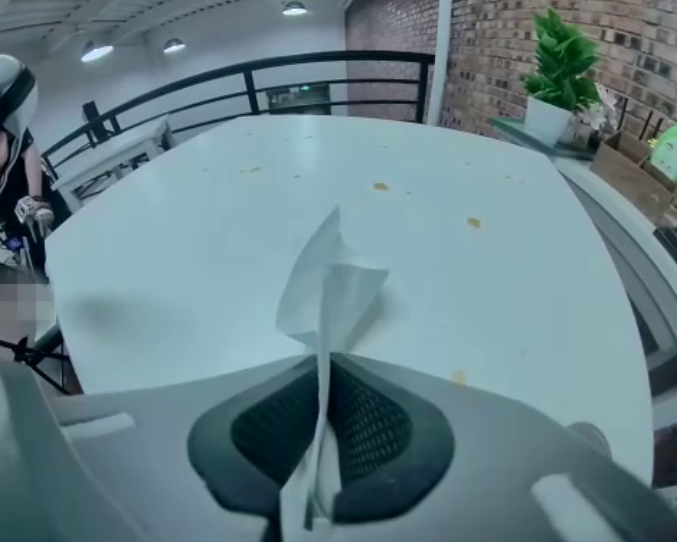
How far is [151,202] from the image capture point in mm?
228

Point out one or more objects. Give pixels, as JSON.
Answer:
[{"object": "tissue", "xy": [329, 283]}]

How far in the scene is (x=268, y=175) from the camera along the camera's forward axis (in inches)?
9.56

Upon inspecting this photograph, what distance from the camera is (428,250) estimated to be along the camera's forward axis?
0.157 m

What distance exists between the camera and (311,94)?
4373 mm

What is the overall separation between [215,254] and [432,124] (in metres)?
1.902

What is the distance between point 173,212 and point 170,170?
6.52 inches

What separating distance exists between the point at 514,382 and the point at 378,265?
110mm

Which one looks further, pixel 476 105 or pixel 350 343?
pixel 476 105

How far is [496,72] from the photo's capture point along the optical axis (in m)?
0.784

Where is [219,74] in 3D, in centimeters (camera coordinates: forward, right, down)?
(107.4, -87.3, -141.2)

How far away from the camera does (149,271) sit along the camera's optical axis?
0.153 meters

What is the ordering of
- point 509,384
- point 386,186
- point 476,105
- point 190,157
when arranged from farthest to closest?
point 476,105, point 190,157, point 386,186, point 509,384

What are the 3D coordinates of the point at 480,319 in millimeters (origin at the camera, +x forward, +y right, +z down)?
(121, 87, 31)

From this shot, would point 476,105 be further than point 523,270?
Yes

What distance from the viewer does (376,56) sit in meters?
1.117

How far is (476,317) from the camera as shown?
122 mm

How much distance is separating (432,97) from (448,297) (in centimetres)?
186.2
